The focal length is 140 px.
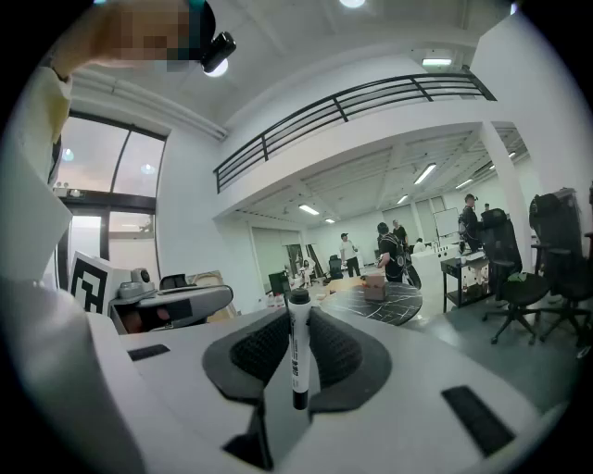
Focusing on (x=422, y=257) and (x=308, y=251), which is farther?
(x=308, y=251)

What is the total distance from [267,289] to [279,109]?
521.6 centimetres

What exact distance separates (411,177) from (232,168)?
5.52m

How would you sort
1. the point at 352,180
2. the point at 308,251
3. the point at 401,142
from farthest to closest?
the point at 308,251 > the point at 352,180 > the point at 401,142

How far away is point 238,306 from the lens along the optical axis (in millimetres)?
3223

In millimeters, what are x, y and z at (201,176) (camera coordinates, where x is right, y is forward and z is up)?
(-2551, 3092, 1582)

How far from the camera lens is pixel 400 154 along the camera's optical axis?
210.4 cm

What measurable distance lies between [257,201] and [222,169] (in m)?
1.35

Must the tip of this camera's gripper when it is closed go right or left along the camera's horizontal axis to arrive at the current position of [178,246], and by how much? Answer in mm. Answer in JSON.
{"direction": "left", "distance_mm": 2433}

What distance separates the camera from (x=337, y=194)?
171.97 inches

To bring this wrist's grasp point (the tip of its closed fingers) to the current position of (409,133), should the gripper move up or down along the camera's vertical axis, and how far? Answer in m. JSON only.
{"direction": "up", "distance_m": 1.580}

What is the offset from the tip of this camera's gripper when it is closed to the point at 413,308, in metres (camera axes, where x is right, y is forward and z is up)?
(0.747, 0.581, -0.413)

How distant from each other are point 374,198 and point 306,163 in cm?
460.2

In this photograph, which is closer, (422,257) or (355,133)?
(355,133)

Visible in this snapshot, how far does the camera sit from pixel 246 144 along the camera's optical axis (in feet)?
9.57

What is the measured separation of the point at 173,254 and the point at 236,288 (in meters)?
1.75

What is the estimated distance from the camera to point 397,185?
433.0 centimetres

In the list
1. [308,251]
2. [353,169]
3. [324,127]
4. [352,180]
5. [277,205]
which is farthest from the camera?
[308,251]

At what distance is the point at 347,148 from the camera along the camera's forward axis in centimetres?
182.4

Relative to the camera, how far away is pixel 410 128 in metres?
1.39

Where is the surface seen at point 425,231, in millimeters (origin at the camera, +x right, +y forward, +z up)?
(6637, 5815, 229)

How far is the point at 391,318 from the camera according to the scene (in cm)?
69.2

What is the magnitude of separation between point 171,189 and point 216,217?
122.4 centimetres

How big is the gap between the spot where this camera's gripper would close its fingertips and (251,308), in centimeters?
420.3

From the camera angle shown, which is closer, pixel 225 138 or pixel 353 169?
pixel 353 169

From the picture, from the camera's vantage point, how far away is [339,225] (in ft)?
23.18

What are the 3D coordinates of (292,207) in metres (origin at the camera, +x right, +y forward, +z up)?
(-0.210, 4.764, 0.985)
